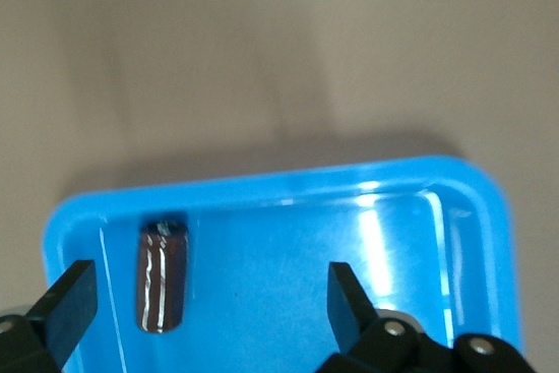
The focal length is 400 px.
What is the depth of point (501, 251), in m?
0.197
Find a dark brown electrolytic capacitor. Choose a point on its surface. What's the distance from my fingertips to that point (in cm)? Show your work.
Where the fingertips would meet: at (212, 283), depth ≈ 16.4 cm
Dark brown electrolytic capacitor: at (163, 239), depth ≈ 22.0 cm
Forward = object depth − fingertip depth = 22.0 − 16.4 = 5.6 cm
Right of the fingertips ≈ -3.1 cm
Down from the fingertips ≈ -0.4 cm
Total distance = √(forward² + right² + down²) = √(5.6² + (-3.1)² + (-0.4)²) = 6.4 cm
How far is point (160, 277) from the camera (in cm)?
22.1
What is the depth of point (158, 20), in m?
0.245
